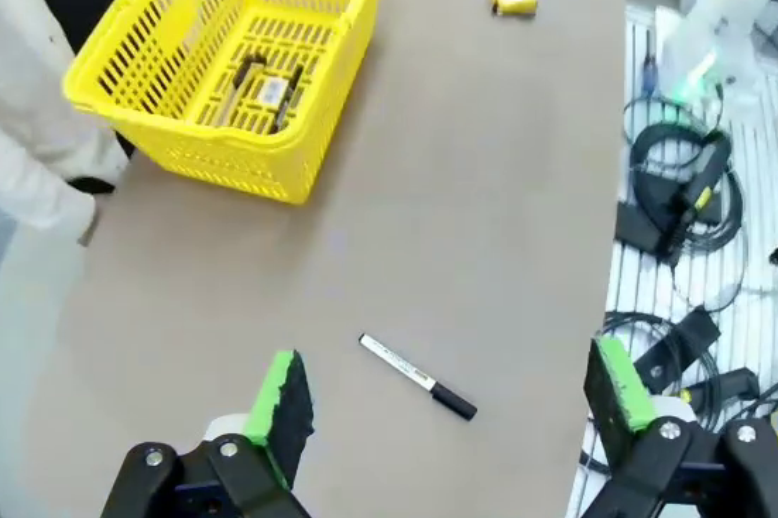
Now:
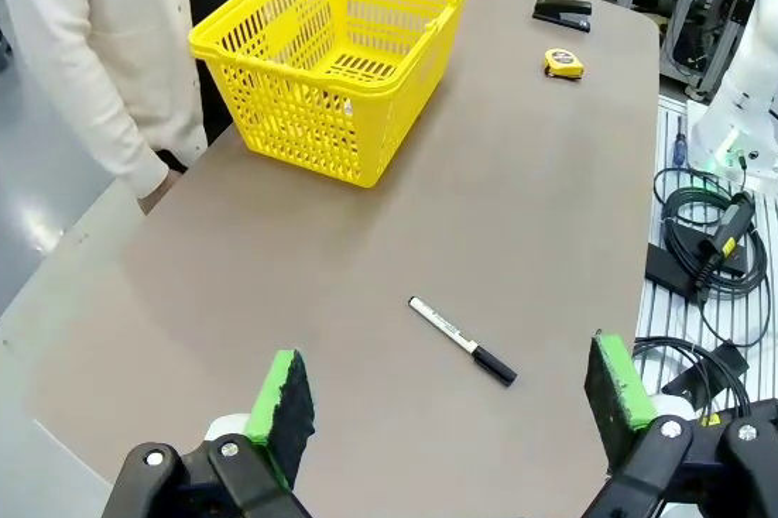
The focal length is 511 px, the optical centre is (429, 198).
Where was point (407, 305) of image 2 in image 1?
[358, 343]
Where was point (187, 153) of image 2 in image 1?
[108, 173]
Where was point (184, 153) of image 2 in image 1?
[105, 173]
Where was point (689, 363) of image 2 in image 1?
[659, 336]
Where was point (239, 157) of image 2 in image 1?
[157, 178]
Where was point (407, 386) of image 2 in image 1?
[368, 431]
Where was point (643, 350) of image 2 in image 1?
[612, 327]
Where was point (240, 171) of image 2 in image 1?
[160, 197]
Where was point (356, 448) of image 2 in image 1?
[328, 499]
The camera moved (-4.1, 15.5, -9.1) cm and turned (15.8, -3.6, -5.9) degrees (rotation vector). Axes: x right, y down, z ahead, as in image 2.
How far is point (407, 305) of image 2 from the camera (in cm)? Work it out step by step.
Match in image 1: (358, 343)
Lens distortion: small
Corrected for the turn = (358, 343) rotated by (-15.8, 3.6, 5.9) degrees = (360, 503)
Disparity in y = 503 - 305 = 198 px
Pixels from centre = 503 - 198 = 305 px
Depth = (focal length × move down - pixels from centre × move ahead) / disparity = (511 × 15.5 - 305 × (-9.1)) / 198 = (7920.5 - (-2775.5)) / 198 = 10696 / 198 = 54.0 cm
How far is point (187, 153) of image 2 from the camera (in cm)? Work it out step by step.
Match in image 1: (108, 173)
Lens distortion: too large to triangulate
Depth by eye ≈ 71.0 cm
